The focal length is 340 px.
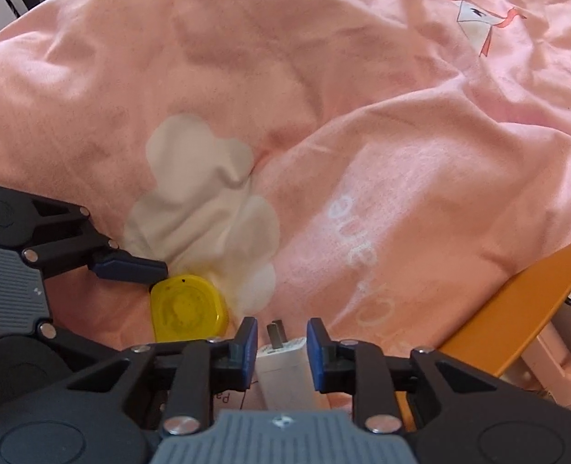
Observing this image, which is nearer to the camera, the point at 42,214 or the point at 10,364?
the point at 10,364

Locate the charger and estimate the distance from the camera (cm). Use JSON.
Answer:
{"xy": [282, 360], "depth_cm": 18.2}

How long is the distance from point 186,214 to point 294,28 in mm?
153

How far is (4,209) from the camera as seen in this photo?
12.7 centimetres

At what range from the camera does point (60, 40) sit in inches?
6.64

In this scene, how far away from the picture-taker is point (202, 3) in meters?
0.207

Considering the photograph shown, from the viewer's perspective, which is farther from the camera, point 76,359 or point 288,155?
point 288,155

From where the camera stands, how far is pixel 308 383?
18.1cm

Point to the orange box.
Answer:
(514, 303)

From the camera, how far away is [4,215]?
0.410 feet

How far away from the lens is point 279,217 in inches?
8.63

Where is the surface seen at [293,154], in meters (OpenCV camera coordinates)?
(0.005, -0.049, 0.217)

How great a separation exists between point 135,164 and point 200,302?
0.095 m

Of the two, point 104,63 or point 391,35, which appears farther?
point 391,35

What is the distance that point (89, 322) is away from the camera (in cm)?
20.3

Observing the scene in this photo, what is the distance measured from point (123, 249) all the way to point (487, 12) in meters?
0.445

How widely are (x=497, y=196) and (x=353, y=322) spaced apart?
5.23 inches

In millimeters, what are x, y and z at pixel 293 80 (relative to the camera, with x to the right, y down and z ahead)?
(6, -107, 226)

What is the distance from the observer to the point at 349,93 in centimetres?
22.5
